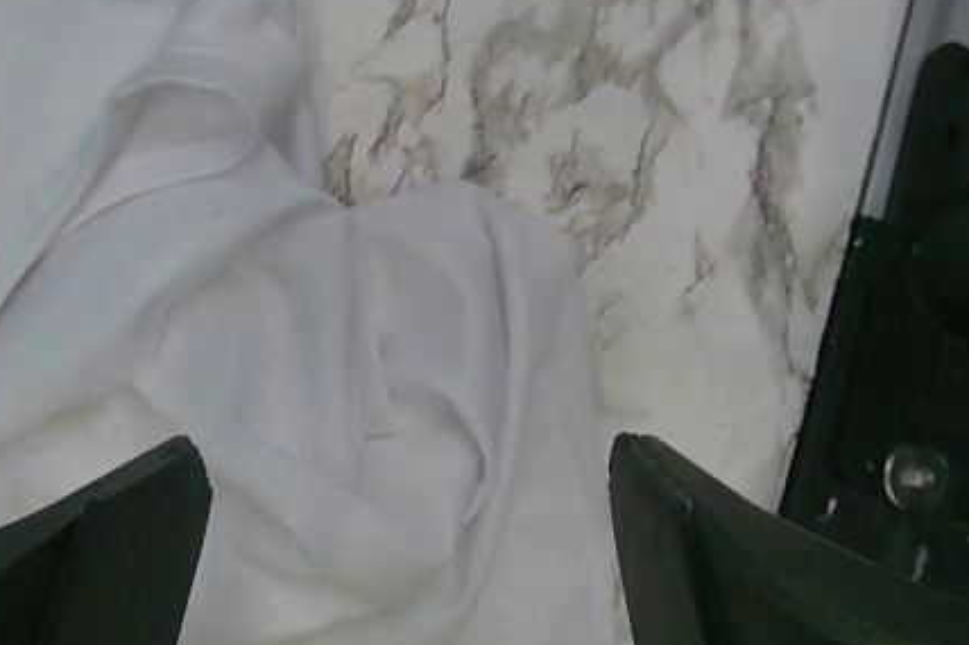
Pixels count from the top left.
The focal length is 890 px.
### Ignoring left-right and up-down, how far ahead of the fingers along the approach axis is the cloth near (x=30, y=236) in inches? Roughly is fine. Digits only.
4

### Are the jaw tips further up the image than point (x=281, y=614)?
yes

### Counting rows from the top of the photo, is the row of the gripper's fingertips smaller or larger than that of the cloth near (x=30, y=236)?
larger

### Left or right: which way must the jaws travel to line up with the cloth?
left

